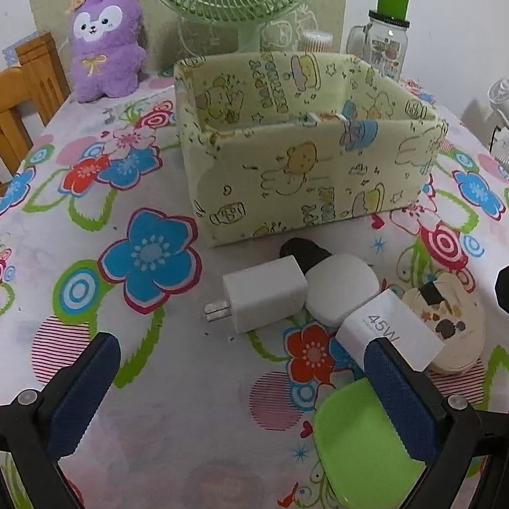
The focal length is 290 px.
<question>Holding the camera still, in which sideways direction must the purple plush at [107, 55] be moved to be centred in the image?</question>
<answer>Right.</answer>
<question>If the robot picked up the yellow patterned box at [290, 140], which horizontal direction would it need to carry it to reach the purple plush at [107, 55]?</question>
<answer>Left.</answer>
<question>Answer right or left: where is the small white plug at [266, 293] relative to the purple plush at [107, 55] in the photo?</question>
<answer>Right.</answer>
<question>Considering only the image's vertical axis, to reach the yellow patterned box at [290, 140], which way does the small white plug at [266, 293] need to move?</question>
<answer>Up.</answer>
